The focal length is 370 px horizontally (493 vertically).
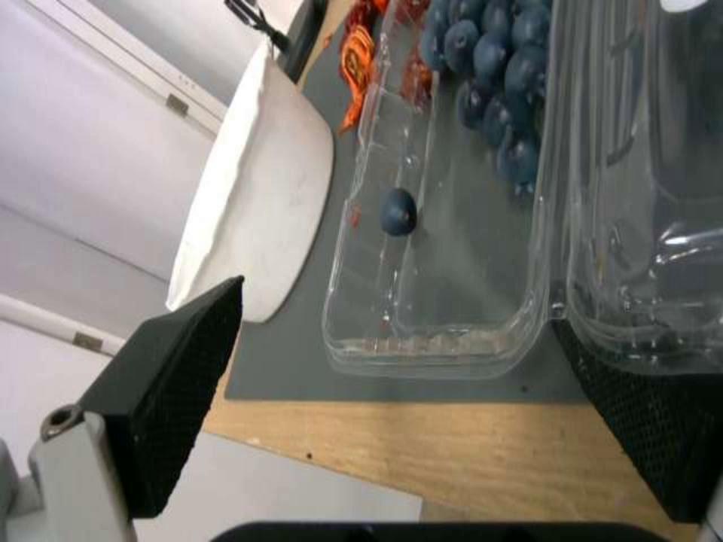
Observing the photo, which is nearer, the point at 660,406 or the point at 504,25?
the point at 660,406

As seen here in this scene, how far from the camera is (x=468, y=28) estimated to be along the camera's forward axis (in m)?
0.19

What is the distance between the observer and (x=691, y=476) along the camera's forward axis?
0.233ft

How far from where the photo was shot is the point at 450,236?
200 mm

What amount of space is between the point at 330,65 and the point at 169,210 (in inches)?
25.48

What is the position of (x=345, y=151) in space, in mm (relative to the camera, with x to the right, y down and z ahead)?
(-17, -90, 355)

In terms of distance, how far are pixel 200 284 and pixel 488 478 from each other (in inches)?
9.99

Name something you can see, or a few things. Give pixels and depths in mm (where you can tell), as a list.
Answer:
- tray (443, 248): 202 mm
- lid (656, 187)

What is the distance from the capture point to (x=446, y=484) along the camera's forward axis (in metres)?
0.16

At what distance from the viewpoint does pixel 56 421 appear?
0.221ft

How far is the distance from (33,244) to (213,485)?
616 mm

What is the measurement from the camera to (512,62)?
0.528 feet

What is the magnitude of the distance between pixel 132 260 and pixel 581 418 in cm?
113.5

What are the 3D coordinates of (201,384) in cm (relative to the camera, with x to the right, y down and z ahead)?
(-4.0, 2.0, 9.1)

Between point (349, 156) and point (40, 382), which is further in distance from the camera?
point (40, 382)

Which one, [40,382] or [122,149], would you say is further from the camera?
[122,149]

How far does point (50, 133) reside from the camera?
811mm

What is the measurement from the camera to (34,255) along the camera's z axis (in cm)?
84.6
